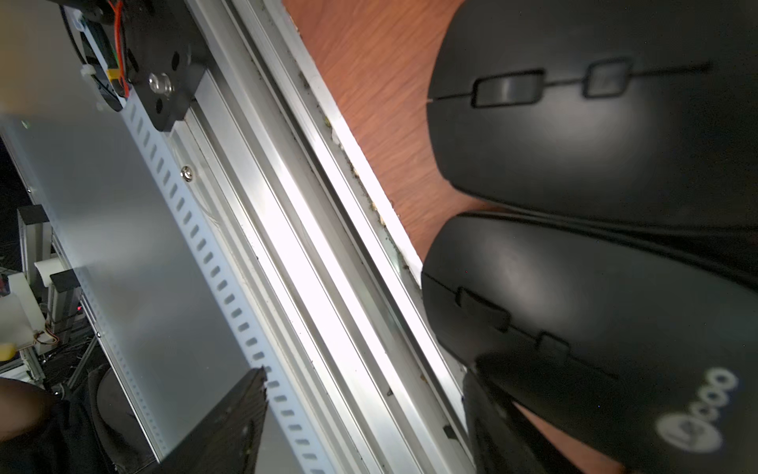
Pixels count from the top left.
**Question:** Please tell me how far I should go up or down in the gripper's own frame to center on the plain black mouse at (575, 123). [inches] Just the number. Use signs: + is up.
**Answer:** +3.2

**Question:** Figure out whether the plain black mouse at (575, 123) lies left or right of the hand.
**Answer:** right

